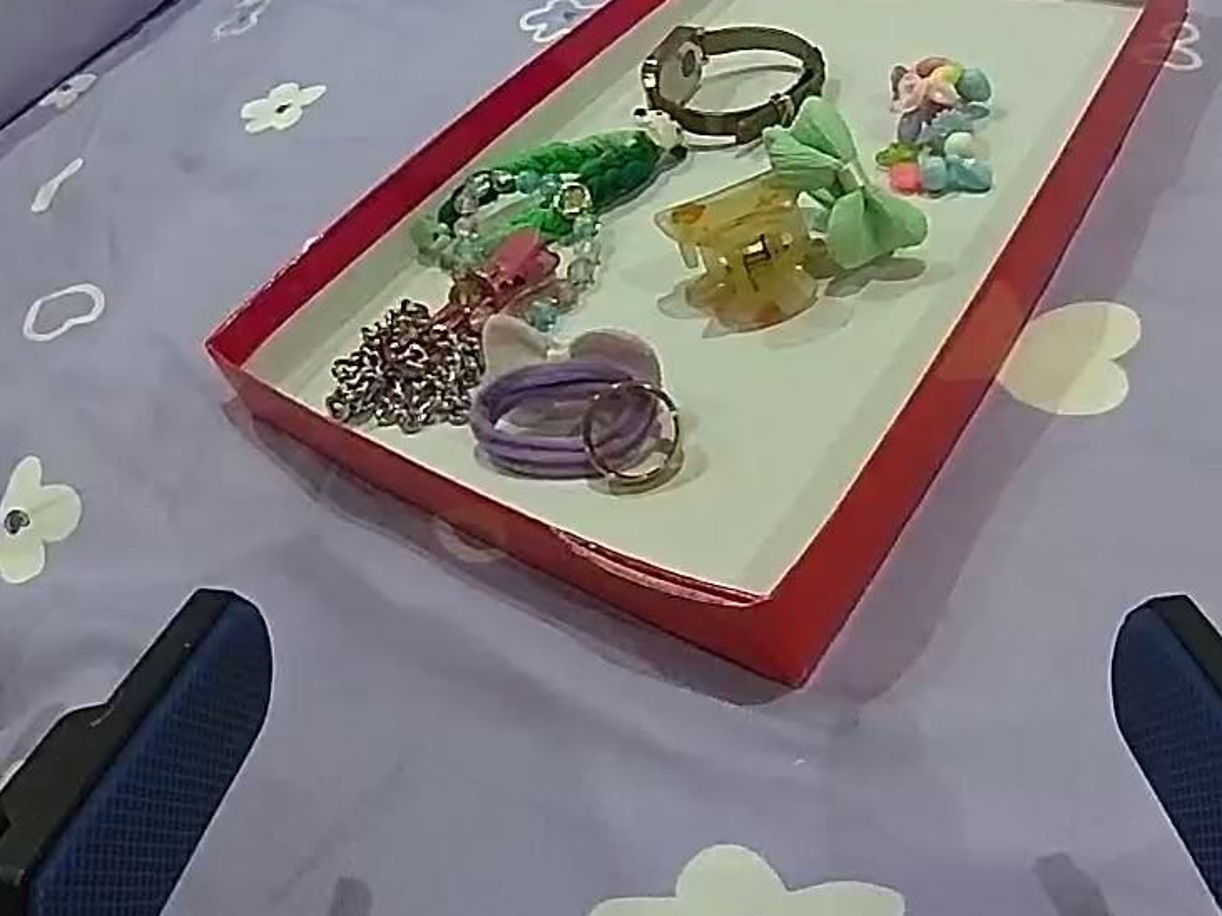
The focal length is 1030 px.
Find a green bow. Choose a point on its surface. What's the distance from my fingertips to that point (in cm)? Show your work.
Where the fingertips would meet: pixel (692, 589), depth ≈ 12.9 cm
Green bow: pixel (861, 224), depth ≈ 25.9 cm
Forward = object depth - fingertip depth = 25.9 - 12.9 = 13.0 cm
Right of the fingertips ≈ 4.4 cm
Down from the fingertips ≈ -5.7 cm
Straight-line distance = √(forward² + right² + down²) = √(13.0² + 4.4² + (-5.7)²) = 14.9 cm
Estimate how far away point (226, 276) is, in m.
0.359
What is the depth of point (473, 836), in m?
0.160
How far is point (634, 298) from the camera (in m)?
0.294
